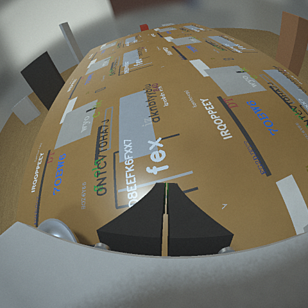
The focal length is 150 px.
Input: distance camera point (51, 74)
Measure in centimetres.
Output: about 117.9cm
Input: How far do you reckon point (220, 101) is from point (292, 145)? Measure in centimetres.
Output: about 14.4cm
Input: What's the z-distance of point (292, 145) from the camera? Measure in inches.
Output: about 6.2in
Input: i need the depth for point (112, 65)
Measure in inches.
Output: about 18.2in
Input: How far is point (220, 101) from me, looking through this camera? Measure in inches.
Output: about 9.3in
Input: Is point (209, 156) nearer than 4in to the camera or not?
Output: no
